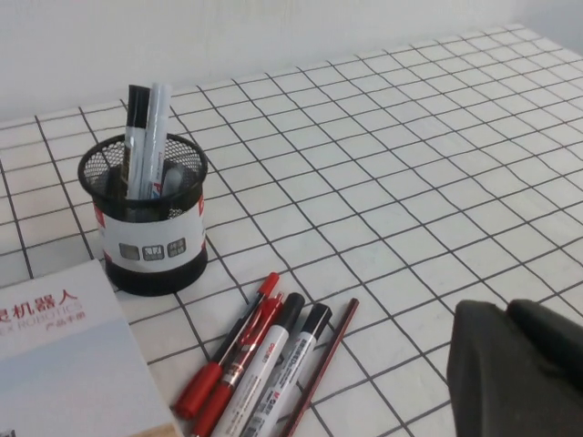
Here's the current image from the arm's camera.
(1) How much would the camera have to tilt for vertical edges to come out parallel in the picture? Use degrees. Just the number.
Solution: 41
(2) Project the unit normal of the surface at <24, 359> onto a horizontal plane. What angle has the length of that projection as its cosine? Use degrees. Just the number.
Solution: 88
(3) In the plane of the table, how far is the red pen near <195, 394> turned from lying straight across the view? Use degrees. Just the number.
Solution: 65
